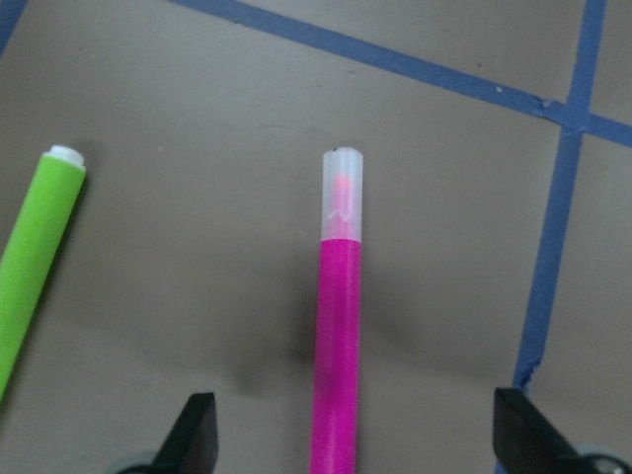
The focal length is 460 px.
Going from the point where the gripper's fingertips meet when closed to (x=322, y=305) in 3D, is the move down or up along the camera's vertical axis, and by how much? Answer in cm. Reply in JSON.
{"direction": "up", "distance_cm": 3.3}

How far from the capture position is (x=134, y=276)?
17.3 cm

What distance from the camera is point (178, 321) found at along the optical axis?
0.171m

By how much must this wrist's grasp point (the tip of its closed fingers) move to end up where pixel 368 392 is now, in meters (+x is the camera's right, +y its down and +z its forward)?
(0.007, 0.000, 0.011)

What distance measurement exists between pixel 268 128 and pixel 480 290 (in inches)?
4.21

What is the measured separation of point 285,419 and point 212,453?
0.033 meters

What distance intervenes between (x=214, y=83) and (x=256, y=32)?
0.096 ft

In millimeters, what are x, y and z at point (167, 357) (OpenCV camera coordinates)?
(-55, 44, 168)

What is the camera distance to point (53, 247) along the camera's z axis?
167 millimetres

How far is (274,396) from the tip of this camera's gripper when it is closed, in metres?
0.029

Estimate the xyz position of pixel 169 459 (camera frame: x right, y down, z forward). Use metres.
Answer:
(-0.036, 0.054, 0.110)

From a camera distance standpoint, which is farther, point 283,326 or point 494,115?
point 494,115

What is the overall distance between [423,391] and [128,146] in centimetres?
14.8

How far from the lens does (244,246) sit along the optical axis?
0.178 metres

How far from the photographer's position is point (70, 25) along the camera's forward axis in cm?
19.0

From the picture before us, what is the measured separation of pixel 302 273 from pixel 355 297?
23 millimetres

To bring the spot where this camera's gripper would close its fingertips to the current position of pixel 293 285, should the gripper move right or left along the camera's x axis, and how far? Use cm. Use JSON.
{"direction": "left", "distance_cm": 2.1}

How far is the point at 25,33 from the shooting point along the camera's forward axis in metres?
0.188

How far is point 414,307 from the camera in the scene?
0.178 m

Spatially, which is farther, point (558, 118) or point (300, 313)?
point (558, 118)

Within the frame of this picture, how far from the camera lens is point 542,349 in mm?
179

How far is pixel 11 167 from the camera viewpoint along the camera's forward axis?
0.177 metres

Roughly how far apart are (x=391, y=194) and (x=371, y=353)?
0.063 meters

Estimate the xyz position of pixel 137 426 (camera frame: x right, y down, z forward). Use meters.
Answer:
(-0.064, 0.067, 0.163)

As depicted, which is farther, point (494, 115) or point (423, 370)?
point (494, 115)
